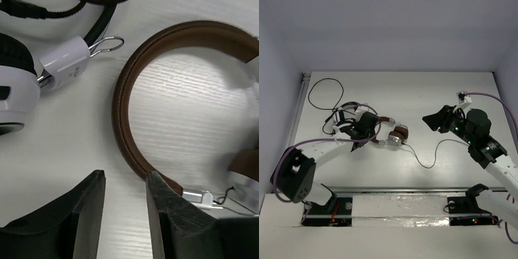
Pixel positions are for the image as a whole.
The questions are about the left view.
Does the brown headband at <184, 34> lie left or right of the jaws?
right

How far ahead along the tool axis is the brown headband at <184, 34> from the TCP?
~4.8 in

